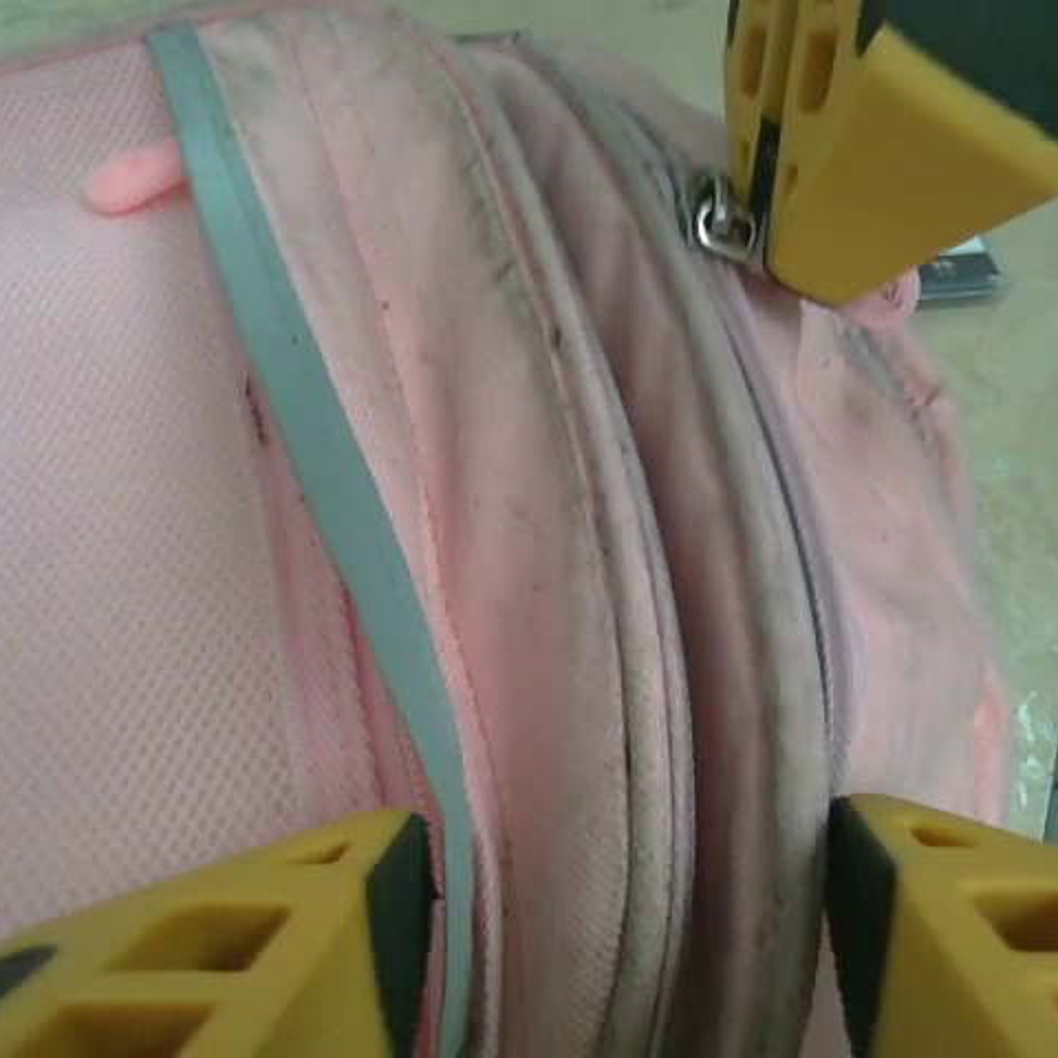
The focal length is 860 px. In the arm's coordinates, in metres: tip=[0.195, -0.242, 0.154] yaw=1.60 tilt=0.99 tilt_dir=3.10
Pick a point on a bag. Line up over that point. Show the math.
Bag: pixel (574, 649)
Spot straight below the gripper: (619, 837)
Error right in the picture ≈ -0.005 m
Error up in the picture ≈ 0.018 m
Picture right, in the arm's axes = (cos(yaw), sin(yaw)) = (cos(1.60), sin(1.60)) = (-0.029, 1.000)
Picture up, in the arm's axes = (-sin(yaw), cos(yaw)) = (-1.000, -0.029)
Move = error right × picture right + error up × picture up = -0.005 × (-0.029, 1.000) + 0.018 × (-1.000, -0.029) = (-0.018, -0.006) m
New position = tip + move = (0.195, -0.242) + (-0.018, -0.006) = (0.177, -0.248) m
Length of the move = √((-0.018)² + (-0.006)²) = 0.019 m
Lined up before moving (within 0.02 m)? 0.019 < 0.02, so yes
